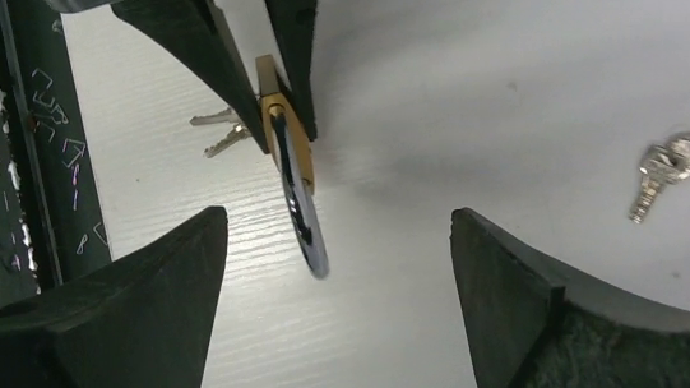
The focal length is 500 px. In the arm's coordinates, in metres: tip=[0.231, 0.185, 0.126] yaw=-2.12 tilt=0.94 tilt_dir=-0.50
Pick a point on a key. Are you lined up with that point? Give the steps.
Key: pixel (218, 146)
Going straight down, the gripper lands at: (357, 209)
Offset right in the image ≈ -0.077 m
Offset up in the image ≈ 0.035 m
Image right, in the arm's axes = (cos(yaw), sin(yaw)) = (cos(-2.12), sin(-2.12)) = (-0.522, -0.853)
Image up, in the arm's axes = (-sin(yaw), cos(yaw)) = (0.853, -0.522)
Move = offset right × image right + offset up × image up = -0.077 × (-0.522, -0.853) + 0.035 × (0.853, -0.522) = (0.070, 0.047) m
Target = tip + move = (0.231, 0.185) + (0.070, 0.047) = (0.301, 0.232) m
Distance to move = √(0.070² + 0.047²) = 0.084 m
Lined up (within 0.02 m)? 0.084 ≥ 0.02, so no
